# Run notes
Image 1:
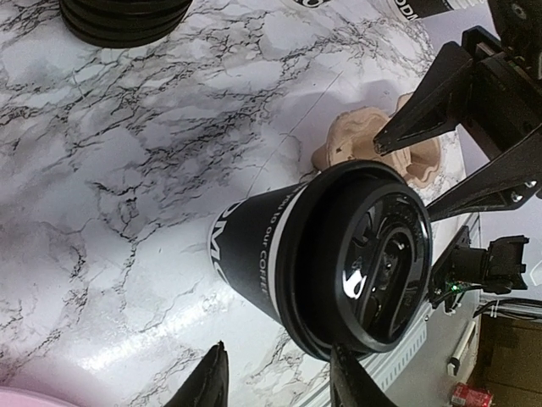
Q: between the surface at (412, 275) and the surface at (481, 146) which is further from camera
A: the surface at (481, 146)
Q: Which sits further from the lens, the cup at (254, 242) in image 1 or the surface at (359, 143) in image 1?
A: the surface at (359, 143) in image 1
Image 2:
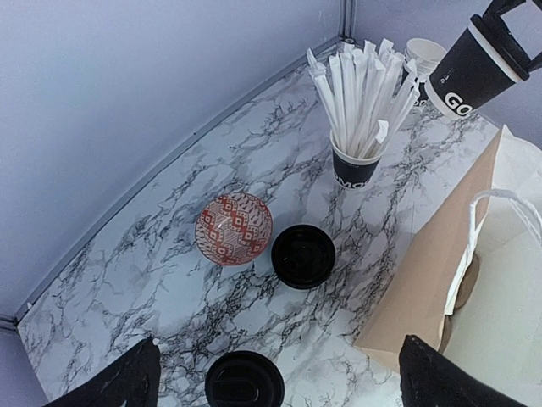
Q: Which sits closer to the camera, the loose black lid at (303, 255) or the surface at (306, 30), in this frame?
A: the loose black lid at (303, 255)
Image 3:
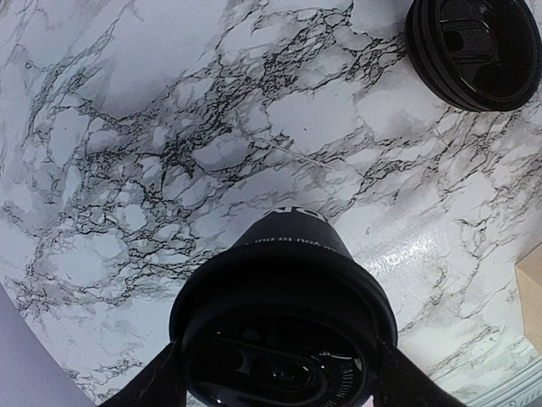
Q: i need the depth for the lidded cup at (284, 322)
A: about 8.0 centimetres
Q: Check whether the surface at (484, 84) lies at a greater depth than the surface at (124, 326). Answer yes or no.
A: no
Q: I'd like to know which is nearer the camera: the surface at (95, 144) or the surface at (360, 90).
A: the surface at (360, 90)
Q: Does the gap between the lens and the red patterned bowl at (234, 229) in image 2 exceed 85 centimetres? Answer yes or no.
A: no
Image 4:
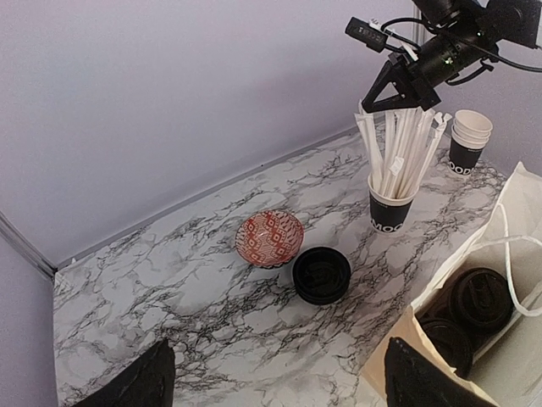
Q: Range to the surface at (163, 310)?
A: about 47.4 centimetres
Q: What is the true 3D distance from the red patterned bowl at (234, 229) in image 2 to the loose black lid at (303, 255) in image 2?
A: about 12.7 centimetres
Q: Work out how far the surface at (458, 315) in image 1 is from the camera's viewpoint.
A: about 49.4 centimetres
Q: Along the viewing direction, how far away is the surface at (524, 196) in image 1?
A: about 12.1 centimetres
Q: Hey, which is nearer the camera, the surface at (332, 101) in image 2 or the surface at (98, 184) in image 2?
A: the surface at (332, 101) in image 2
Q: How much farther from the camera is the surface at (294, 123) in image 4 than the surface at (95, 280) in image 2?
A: 23.4 centimetres
